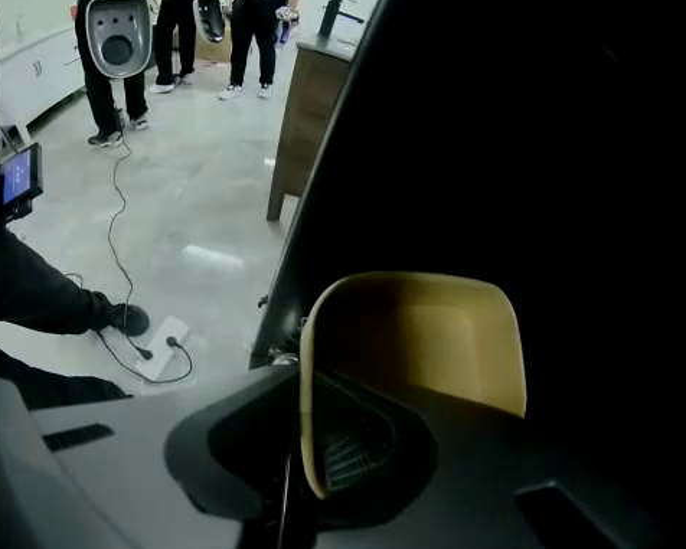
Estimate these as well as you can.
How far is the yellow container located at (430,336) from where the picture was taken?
The camera is 16.0 centimeters from the yellow container located at (430,336).

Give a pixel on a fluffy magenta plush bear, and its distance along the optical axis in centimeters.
There isn't a fluffy magenta plush bear in this view.

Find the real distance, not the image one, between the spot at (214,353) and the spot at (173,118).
roughly 158.6 centimeters

